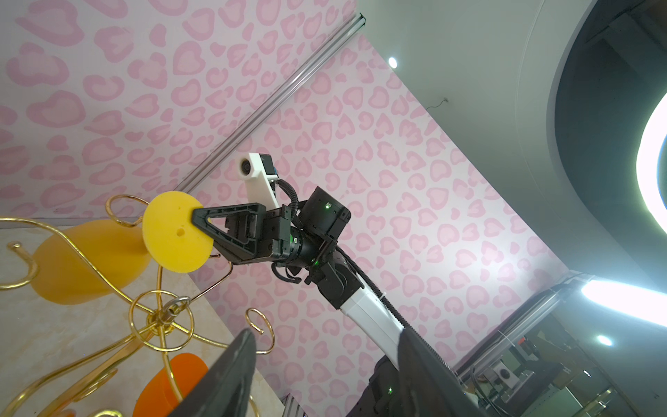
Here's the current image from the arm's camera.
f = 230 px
Distance of point <409, 266> from the lens?
That's 78.1 cm.
Quick one: depth of point <222, 401>?
6.6 cm, roughly.
is point <203, 400> nearer to camera compared to point <49, 169>
Yep
Give me the range from the camera to point <354, 374>.
The camera is 77.7 cm from point <354, 374>.
depth of point <243, 80>
Close to 64.5 cm.
